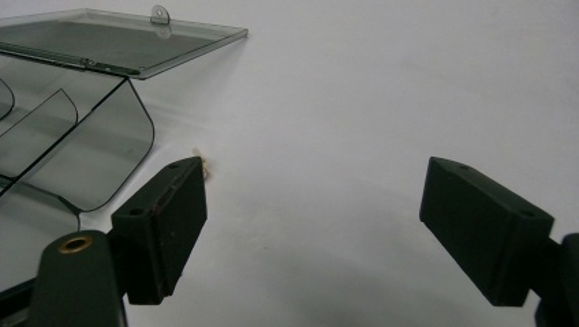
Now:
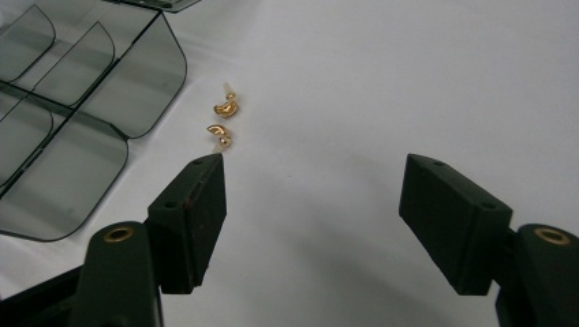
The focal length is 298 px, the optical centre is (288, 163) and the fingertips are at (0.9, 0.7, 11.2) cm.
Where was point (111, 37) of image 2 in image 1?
[74, 104]
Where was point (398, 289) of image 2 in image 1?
out of view
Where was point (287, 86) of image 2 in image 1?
[261, 150]
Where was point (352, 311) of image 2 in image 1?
out of view
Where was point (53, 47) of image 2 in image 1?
[10, 114]
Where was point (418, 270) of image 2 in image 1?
out of view
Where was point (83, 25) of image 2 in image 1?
[46, 93]
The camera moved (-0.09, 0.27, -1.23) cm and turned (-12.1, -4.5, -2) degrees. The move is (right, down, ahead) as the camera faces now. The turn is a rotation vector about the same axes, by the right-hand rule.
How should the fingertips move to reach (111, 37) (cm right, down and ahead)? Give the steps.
Same point in image 1: (74, 104)
Lens distortion: small
With the camera's turn undone = (74, 104) rotated by (12.1, 4.5, 2) degrees = (98, 32)
Shift in x = 98 - 111 = -13 px
Pixels from centre = 98 - 288 = -190 px
Depth = (focal length * move right - pixels from centre * move ahead) / shift = (298 * (-0.09) - (-190) * (-1.23)) / (-13) = (-26.82 - 233.7) / (-13) = -260.52 / (-13) = 20.0 cm
Right of the camera ≈ -12.0 cm
Down from the camera ≈ -8.6 cm
Offset = (right, down, depth) - fingertips = (-12.0, -8.6, 20.0) - (0.9, 0.7, 11.2) = (-12.9, -9.3, 8.8) cm
Between the fingers? no
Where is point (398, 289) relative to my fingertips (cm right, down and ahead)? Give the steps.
Same point in image 1: out of view, so can't triangulate
Depth by eye ≈ 12.1 cm
Right of the camera = (x - centre x) * depth / focal length = (398 - 288) * 12.1 / 298 = 4.5 cm
Down from the camera = (y - centre y) * depth / focal length = (289 - 163) * 12.1 / 298 = 5.1 cm
Offset = (right, down, depth) - fingertips = (4.5, 5.1, 12.1) - (0.9, 0.7, 11.2) = (3.6, 4.4, 0.9) cm
Between the fingers? no
